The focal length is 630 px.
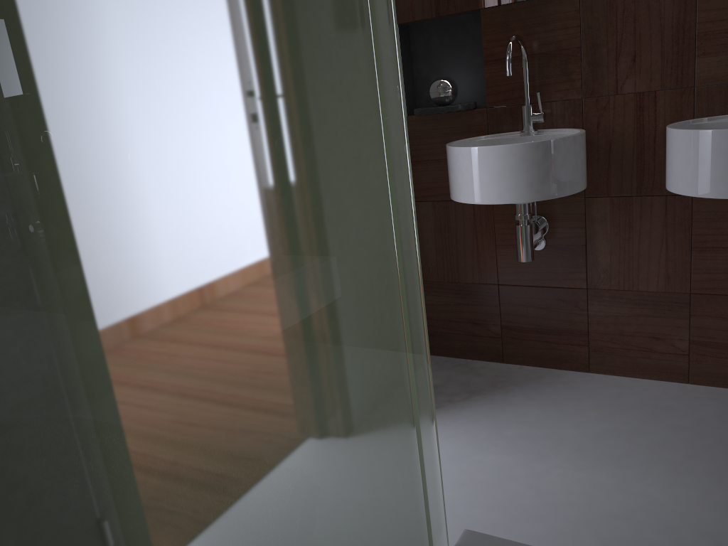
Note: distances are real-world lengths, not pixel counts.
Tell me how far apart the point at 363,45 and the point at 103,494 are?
1.52 feet

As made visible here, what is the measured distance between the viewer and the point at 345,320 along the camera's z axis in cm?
61

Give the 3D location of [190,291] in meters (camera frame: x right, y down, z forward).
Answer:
(-0.12, 0.01, 0.44)

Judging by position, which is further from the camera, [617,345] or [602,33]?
[617,345]

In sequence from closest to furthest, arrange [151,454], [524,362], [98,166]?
1. [98,166]
2. [151,454]
3. [524,362]

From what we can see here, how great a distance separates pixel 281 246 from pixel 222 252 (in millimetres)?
70

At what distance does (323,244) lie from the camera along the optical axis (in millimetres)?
578

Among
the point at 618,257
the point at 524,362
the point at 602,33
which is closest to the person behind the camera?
the point at 602,33

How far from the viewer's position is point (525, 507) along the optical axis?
1.59 meters

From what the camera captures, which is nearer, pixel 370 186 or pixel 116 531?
pixel 116 531

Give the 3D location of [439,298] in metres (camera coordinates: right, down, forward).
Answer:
(0.30, 0.10, 2.47)

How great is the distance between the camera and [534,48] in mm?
2024

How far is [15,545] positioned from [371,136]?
463 millimetres

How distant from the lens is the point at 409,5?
86.1 inches

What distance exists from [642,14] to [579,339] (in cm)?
107

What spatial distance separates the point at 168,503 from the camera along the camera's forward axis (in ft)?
1.41

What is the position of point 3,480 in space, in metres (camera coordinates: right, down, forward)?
(-0.19, 0.11, 0.33)

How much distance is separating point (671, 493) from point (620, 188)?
94 cm

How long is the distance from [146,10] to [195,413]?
27 centimetres

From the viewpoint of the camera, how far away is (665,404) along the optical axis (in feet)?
6.52

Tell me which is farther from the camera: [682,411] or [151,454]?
[682,411]

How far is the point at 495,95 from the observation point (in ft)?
6.98

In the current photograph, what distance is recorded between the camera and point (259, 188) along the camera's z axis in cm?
50
